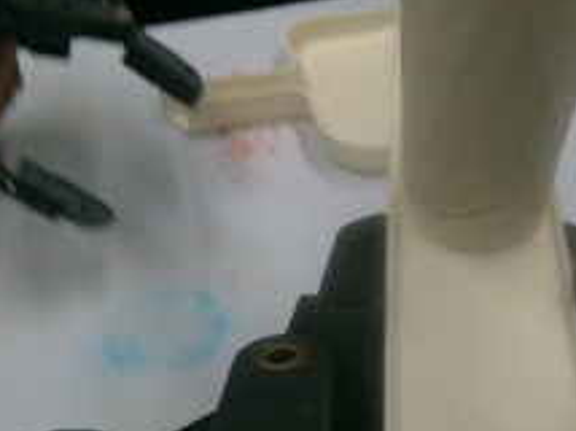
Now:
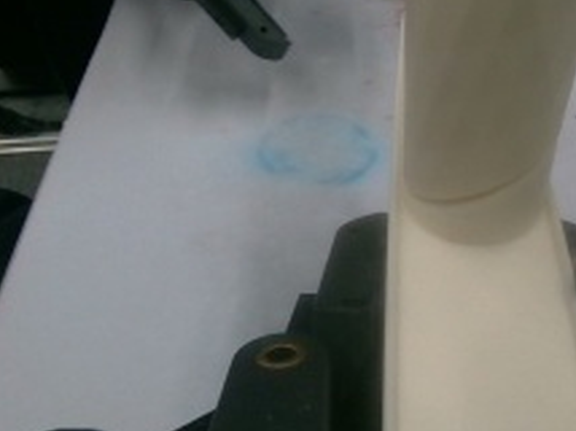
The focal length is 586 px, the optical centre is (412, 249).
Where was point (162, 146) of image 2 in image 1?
[0, 361]
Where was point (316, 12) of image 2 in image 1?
[139, 168]
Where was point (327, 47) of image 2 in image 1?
[156, 206]
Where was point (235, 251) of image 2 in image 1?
out of view
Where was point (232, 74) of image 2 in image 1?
[62, 258]
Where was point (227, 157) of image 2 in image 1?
[72, 358]
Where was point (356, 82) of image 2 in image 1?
[191, 241]
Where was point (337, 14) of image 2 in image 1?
[161, 166]
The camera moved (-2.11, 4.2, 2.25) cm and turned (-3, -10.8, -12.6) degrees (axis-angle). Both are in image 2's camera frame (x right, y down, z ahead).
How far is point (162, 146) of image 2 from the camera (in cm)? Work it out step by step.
Match in image 1: (0, 361)
Lens distortion: small
With the camera's turn undone = (0, 361) rotated by (3, 10.8, 12.6) degrees = (139, 249)
Parallax in y = 249 - 146 = 103 px
Pixels from centre = 249 - 249 = 0 px
Depth = (focal length · move down - pixels from centre · move ahead) / parallax = (586 · 4.2 - 0 · 2.25) / 103 = (2461.2 - 0) / 103 = 2461.2 / 103 = 23.9 cm
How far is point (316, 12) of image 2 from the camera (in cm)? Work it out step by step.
Match in image 1: (139, 168)
Lens distortion: small
With the camera's turn undone = (139, 168) rotated by (3, 10.8, 12.6) degrees = (287, 100)
Parallax in y = 100 - 12 = 88 px
Pixels from centre = 100 - 249 = -149 px
Depth = (focal length · move down - pixels from centre · move ahead) / parallax = (586 · 4.2 - (-149) · 2.25) / 88 = (2461.2 - (-335.25)) / 88 = 2796.45 / 88 = 31.8 cm
